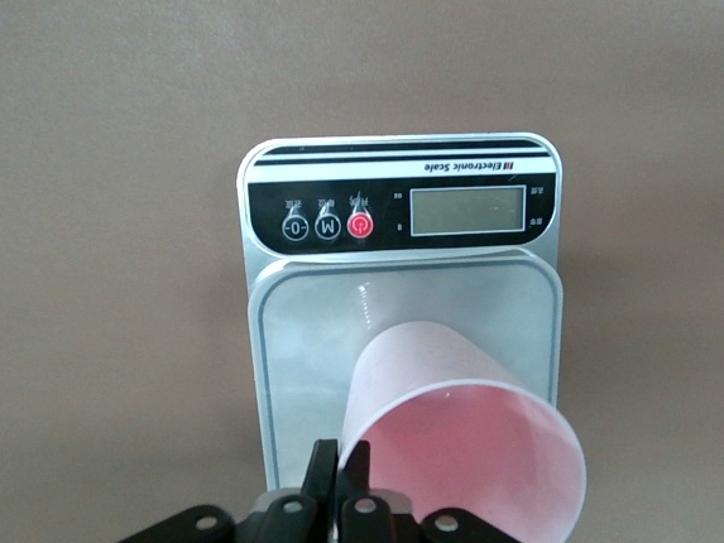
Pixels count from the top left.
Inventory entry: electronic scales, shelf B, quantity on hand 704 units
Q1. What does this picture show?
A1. A black gripper is at the rim of a pink cup on a silver electronic scale, which sits on a plain brown surface.

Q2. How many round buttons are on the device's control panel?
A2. Three

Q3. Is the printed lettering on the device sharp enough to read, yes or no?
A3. Yes

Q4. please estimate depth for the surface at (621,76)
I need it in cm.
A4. Roughly 23.8 cm.

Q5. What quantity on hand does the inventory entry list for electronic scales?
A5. 704 units

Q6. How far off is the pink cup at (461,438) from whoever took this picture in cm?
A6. Roughly 21.6 cm.

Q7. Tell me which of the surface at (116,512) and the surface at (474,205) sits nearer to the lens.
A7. The surface at (474,205).

